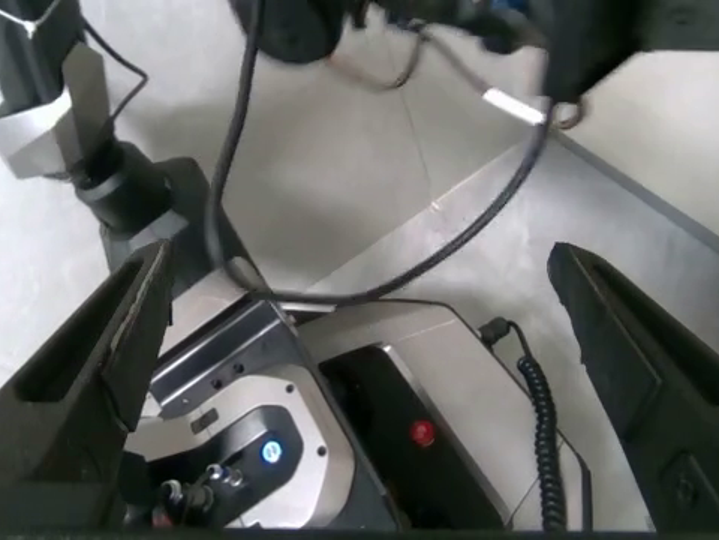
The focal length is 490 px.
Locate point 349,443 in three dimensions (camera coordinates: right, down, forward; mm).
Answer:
(-9, 147, 420)

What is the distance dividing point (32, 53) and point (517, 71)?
76.0 cm

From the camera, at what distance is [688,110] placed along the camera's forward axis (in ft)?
1.978

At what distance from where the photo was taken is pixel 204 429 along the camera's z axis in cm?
42.9

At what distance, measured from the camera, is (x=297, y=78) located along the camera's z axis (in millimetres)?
698

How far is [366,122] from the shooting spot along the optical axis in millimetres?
803

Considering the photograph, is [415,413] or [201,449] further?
[415,413]

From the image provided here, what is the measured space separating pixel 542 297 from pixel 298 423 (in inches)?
22.64

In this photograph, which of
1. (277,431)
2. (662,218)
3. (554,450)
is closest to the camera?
(277,431)

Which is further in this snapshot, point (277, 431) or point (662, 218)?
point (662, 218)

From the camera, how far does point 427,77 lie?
0.794m

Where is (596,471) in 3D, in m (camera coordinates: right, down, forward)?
(0.336, 0.287, 0.722)

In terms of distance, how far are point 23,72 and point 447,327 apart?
1.769 feet

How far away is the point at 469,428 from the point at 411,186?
1.591ft

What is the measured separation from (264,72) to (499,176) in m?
0.524

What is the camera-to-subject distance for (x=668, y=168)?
692mm

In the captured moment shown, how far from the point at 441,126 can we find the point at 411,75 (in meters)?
0.132

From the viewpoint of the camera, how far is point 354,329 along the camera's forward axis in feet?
2.299

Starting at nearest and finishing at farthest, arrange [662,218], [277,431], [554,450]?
[277,431] → [554,450] → [662,218]

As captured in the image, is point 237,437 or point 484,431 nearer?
point 237,437

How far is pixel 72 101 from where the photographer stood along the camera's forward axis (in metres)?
0.360

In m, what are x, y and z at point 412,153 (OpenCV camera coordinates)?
(0.095, -0.210, 0.899)

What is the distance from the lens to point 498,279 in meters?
0.897
